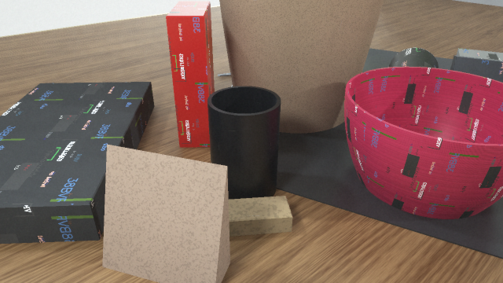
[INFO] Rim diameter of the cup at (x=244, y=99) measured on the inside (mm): 53 mm
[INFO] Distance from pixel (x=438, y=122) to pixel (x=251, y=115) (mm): 232 mm
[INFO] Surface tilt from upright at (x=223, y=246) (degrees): 0 deg
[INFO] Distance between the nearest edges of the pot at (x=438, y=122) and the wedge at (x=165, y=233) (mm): 126 mm
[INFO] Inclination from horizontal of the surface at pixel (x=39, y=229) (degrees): 90 deg
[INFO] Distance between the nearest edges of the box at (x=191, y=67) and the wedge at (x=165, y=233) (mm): 136 mm
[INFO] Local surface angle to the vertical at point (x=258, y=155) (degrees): 0 deg
